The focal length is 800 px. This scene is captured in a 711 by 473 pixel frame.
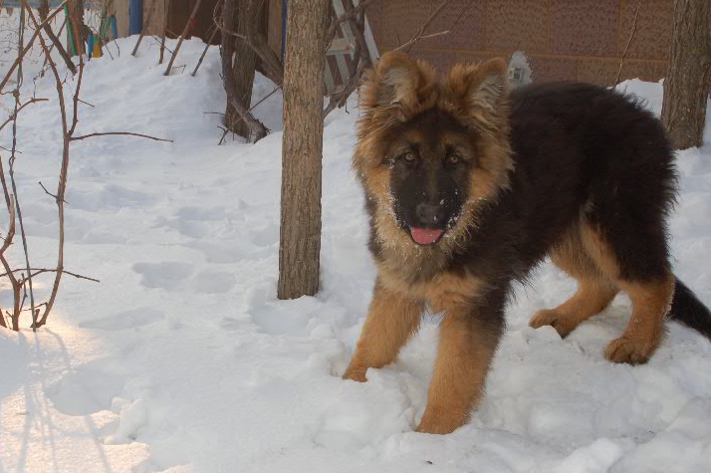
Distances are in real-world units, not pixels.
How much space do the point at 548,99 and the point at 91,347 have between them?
8.13 feet

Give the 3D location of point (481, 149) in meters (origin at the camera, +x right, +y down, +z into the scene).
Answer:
(0.52, -0.36, 3.37)

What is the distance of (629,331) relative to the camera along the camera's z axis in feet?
13.4

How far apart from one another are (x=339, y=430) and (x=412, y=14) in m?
8.78

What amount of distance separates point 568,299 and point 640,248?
0.80m

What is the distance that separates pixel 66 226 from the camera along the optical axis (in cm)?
579

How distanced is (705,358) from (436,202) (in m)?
1.68

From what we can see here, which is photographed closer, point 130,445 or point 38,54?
point 130,445

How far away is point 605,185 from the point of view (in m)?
3.98

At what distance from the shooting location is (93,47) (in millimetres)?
13457

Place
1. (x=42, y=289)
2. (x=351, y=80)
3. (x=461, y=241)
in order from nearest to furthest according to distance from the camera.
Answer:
1. (x=461, y=241)
2. (x=42, y=289)
3. (x=351, y=80)

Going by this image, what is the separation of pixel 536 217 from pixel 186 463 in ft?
6.28

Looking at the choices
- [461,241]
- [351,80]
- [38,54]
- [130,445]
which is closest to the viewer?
[130,445]

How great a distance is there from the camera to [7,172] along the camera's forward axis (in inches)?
295

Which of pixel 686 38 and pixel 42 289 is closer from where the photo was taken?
pixel 42 289

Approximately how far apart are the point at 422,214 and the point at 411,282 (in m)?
0.42

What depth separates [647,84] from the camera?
785 cm

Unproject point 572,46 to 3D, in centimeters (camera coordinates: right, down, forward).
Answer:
(253, -223, 950)

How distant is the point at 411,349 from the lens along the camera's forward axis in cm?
411

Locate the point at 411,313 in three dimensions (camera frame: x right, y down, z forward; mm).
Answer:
(262, 358, 3773)

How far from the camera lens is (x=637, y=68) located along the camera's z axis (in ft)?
29.8

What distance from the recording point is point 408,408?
3422 mm

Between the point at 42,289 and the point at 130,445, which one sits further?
the point at 42,289
